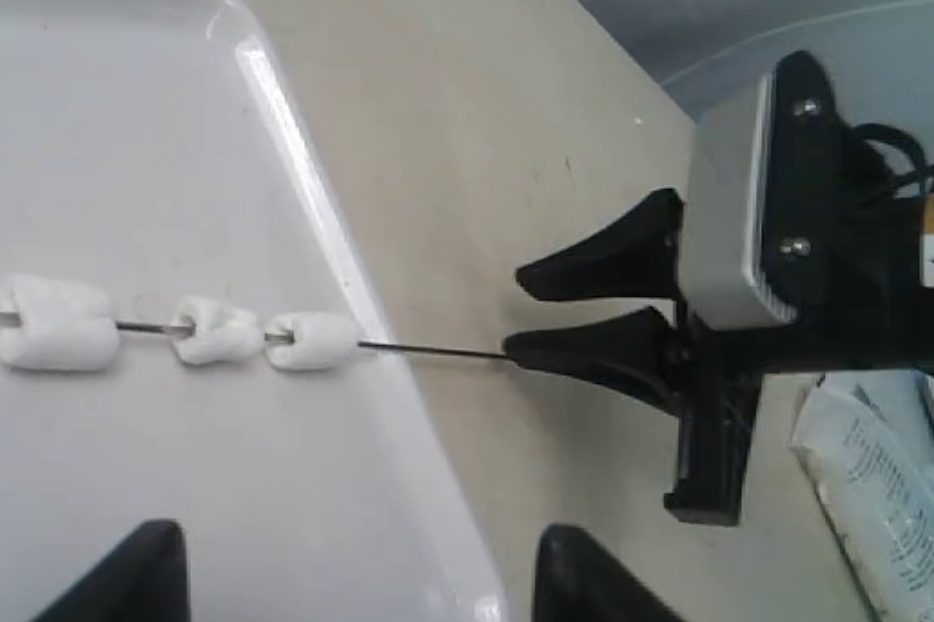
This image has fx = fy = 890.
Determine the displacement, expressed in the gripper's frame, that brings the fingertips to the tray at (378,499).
right 0.5 centimeters, down 7.7 centimeters, forward 15.4 centimeters
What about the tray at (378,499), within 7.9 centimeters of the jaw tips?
no
